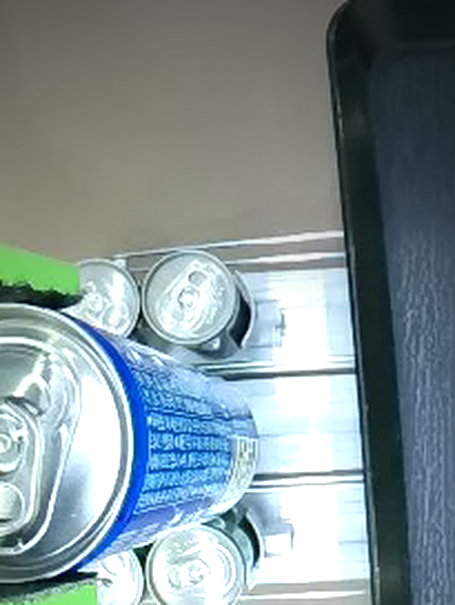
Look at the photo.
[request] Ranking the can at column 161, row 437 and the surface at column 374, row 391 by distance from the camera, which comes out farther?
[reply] The surface at column 374, row 391.
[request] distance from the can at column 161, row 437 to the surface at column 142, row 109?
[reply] The distance is about 47.3 centimeters.
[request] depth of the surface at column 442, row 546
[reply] Roughly 34.0 centimeters from the viewpoint.
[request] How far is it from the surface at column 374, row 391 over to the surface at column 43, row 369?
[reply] It comes to 23.0 centimeters.
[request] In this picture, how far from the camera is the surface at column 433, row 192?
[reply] It's about 36.5 centimeters away.
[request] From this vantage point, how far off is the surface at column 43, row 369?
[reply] The camera is 13.8 centimeters from the surface at column 43, row 369.
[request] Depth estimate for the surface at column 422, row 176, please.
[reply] 36.7 centimeters or so.
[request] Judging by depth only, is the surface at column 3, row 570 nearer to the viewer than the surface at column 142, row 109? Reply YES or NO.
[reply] YES
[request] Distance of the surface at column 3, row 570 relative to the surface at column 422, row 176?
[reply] Roughly 29.0 centimeters.
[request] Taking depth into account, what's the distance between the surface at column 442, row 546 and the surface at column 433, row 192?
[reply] 16.3 centimeters or so.
